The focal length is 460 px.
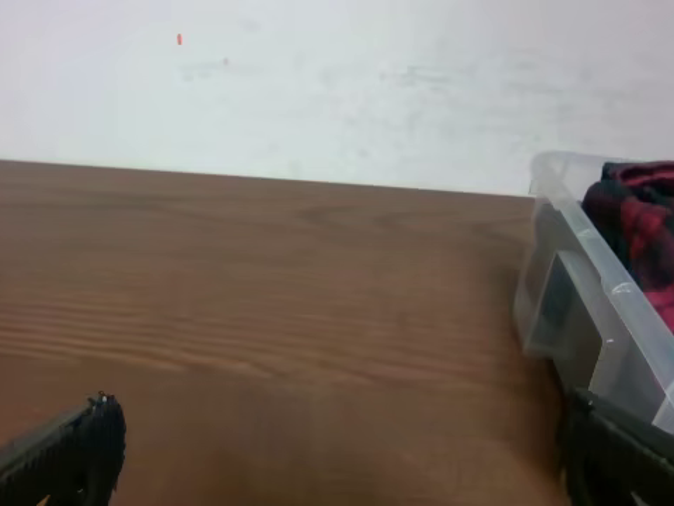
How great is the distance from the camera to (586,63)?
21.00 inches

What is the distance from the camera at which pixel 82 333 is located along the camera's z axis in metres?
0.34

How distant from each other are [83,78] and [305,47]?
27.8cm

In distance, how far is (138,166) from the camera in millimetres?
615

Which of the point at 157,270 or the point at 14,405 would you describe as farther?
the point at 157,270

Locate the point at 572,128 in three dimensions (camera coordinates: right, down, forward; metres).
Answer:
(0.295, -0.156, 0.574)

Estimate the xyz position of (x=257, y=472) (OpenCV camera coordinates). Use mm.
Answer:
(-46, 126, 259)

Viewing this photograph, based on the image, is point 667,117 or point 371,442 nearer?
point 371,442

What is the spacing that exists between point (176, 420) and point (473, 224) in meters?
0.39

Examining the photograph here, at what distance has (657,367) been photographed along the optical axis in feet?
0.53

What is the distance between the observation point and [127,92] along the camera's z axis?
56.3 centimetres

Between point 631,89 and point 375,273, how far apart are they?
0.40 m

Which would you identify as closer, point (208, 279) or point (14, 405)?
point (14, 405)

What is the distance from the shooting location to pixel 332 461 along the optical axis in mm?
268

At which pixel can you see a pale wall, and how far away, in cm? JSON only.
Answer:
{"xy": [369, 70], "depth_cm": 54.3}

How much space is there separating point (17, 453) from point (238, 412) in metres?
0.24

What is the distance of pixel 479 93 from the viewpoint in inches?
21.77

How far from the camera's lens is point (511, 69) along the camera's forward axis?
0.54 meters
